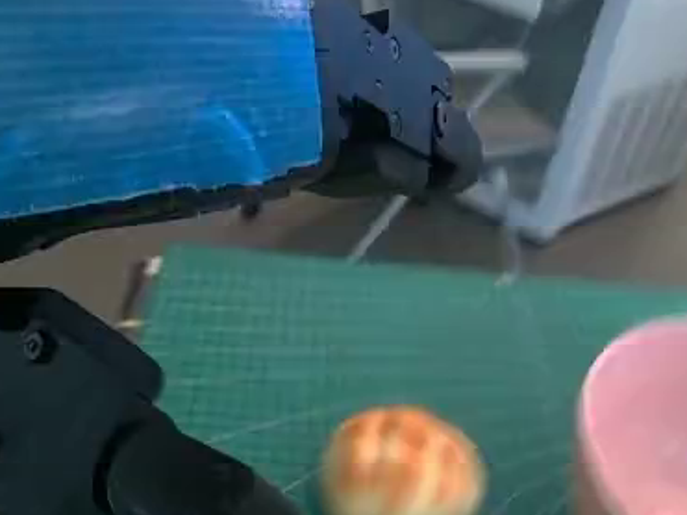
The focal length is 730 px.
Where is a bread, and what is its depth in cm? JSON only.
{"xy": [400, 471], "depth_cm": 33.4}
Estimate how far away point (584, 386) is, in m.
0.32
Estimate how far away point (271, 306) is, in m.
0.49
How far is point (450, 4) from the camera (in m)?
1.33
